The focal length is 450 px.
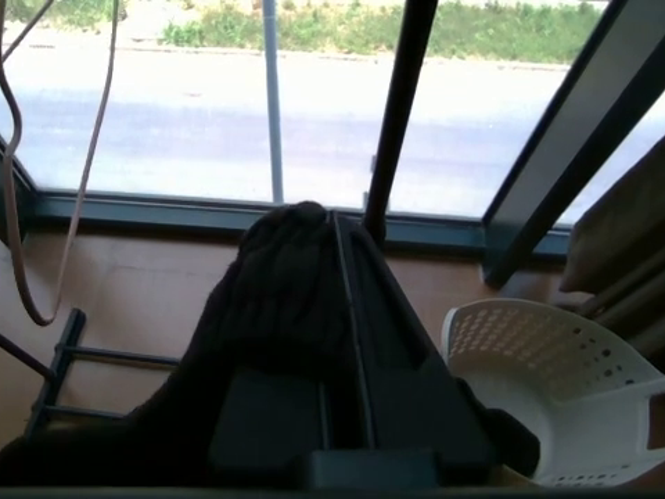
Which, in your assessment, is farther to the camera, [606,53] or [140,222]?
[140,222]

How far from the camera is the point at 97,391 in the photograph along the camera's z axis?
113.3cm

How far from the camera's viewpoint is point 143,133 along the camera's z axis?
1.232 metres

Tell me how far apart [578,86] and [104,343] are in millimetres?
1312

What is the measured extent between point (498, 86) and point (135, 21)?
831mm

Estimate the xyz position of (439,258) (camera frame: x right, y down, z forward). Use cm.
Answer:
(33.8, 3.0, 147.1)

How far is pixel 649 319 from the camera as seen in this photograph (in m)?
1.198

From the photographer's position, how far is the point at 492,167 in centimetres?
129.6

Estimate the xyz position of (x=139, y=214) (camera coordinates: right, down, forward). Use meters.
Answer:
(-0.629, -0.114, 1.399)

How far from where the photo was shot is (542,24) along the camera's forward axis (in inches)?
36.25

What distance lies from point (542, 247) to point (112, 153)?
4.473 feet

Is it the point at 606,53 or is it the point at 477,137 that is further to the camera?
the point at 477,137

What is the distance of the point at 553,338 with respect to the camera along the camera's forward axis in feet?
3.609

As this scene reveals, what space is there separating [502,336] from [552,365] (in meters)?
0.140

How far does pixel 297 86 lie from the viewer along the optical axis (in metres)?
1.093

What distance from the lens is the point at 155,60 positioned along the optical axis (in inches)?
40.36

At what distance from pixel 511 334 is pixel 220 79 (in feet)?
3.124

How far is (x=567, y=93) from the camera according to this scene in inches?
39.65

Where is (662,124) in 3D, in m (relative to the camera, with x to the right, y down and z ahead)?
(0.761, -0.291, 1.111)

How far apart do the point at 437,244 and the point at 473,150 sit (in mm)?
318
